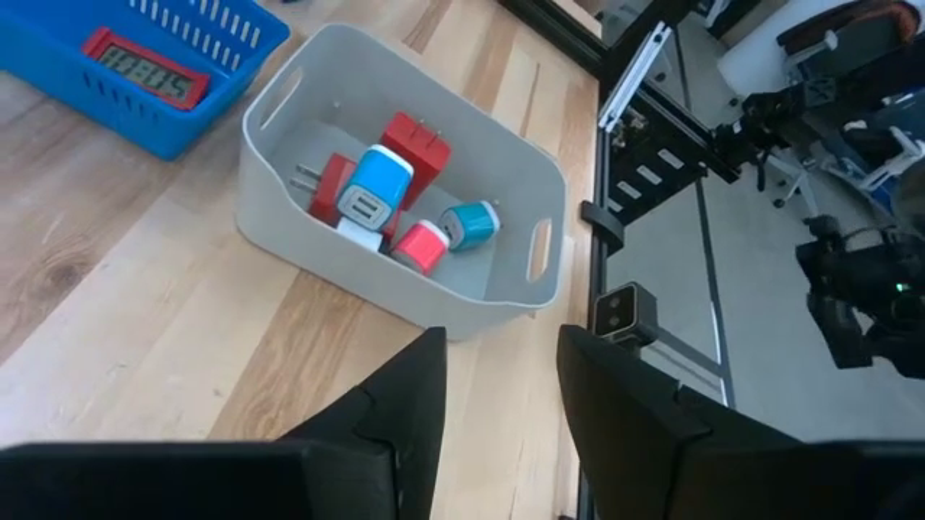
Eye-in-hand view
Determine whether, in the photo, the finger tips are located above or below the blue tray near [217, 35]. Below.
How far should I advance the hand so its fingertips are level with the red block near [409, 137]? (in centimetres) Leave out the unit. 22.9
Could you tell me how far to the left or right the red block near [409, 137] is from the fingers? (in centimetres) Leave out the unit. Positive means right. -4.9
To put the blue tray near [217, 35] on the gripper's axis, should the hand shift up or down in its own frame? up
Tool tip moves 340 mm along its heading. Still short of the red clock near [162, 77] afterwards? No.
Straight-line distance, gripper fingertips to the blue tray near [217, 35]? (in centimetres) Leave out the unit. 32.1
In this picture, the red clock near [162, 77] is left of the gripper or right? left
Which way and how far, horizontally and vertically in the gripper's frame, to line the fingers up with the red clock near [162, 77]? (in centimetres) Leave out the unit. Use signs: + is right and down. -19.9, -6.7
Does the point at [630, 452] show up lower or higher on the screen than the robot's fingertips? Lower.
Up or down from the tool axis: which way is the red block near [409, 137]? up
